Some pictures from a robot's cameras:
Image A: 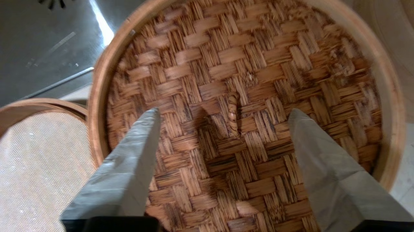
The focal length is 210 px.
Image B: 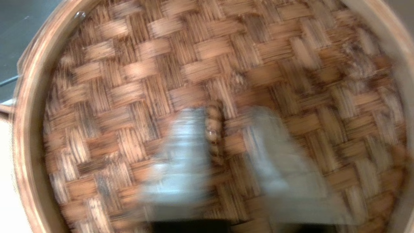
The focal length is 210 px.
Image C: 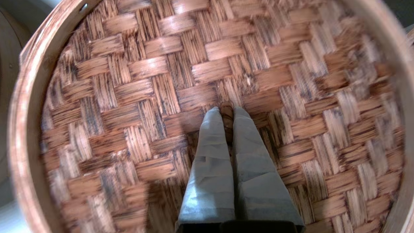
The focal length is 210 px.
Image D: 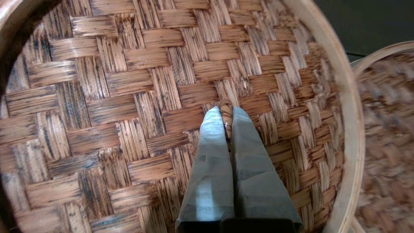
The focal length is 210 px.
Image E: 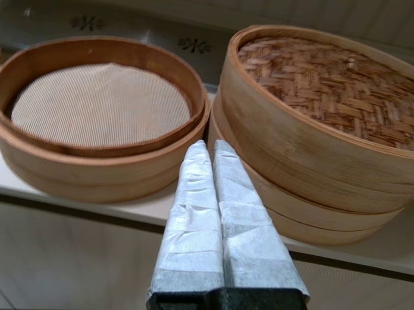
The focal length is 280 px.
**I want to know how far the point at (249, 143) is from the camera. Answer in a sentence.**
The point at (249, 143) appears at a camera distance of 28.0 cm.

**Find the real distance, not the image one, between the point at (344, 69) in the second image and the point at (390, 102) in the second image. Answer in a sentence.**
The straight-line distance between the point at (344, 69) in the second image and the point at (390, 102) in the second image is 3.7 cm.

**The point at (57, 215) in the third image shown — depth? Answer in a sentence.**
Seen from the camera, the point at (57, 215) in the third image shown lies at a depth of 14.8 cm.

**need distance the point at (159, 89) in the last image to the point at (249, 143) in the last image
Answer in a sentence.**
The 3D distance between the point at (159, 89) in the last image and the point at (249, 143) in the last image comes to 19.8 cm.

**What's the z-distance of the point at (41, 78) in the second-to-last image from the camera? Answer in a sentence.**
Relative to the camera, the point at (41, 78) in the second-to-last image sits at a depth of 13.9 cm.

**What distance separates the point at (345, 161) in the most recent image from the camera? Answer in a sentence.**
The point at (345, 161) in the most recent image is at a depth of 23.7 cm.

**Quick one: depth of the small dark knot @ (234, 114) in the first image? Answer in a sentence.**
The depth of the small dark knot @ (234, 114) in the first image is 17.8 cm.

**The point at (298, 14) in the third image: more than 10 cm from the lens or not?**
Yes

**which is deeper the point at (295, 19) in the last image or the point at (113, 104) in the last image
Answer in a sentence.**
As for the point at (295, 19) in the last image and the point at (113, 104) in the last image, the farther away is the point at (295, 19) in the last image.

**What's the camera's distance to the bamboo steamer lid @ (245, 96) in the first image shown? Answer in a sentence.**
The depth of the bamboo steamer lid @ (245, 96) in the first image shown is 18.0 cm.

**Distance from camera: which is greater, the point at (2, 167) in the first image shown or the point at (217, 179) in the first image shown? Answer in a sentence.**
Comparing the point at (217, 179) in the first image shown and the point at (2, 167) in the first image shown, the more distant object is the point at (2, 167) in the first image shown.

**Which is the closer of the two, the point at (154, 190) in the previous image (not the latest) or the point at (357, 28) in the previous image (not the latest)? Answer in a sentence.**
Depth-wise, of the point at (154, 190) in the previous image (not the latest) and the point at (357, 28) in the previous image (not the latest), the nearer is the point at (154, 190) in the previous image (not the latest).

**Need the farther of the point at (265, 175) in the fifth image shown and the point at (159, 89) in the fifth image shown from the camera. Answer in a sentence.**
Between the point at (265, 175) in the fifth image shown and the point at (159, 89) in the fifth image shown, the object deeper in the scene is the point at (159, 89) in the fifth image shown.

